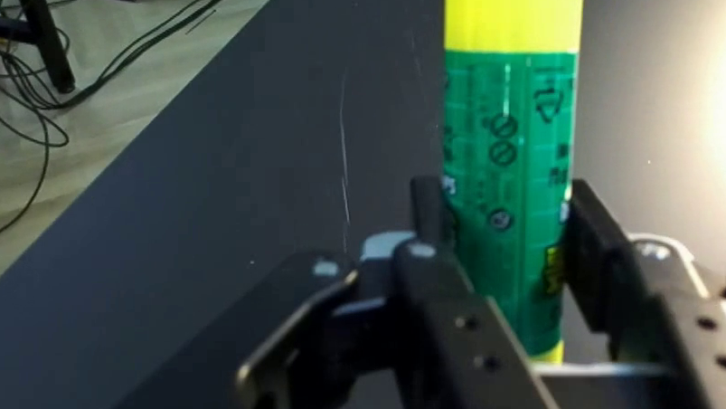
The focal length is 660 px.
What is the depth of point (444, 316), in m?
0.098
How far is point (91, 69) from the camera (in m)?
1.874
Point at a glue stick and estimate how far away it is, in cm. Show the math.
Location: (511, 15)
Edges: (444, 168), (570, 169)
Size in the image = √((570 - 444)² + (169 - 168)²) = 126 px
Real size ≈ 2.8 cm
Depth = focal length · real size / size in the image = 660 · 2.8 / 126 = 14.7 cm
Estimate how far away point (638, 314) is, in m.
0.115
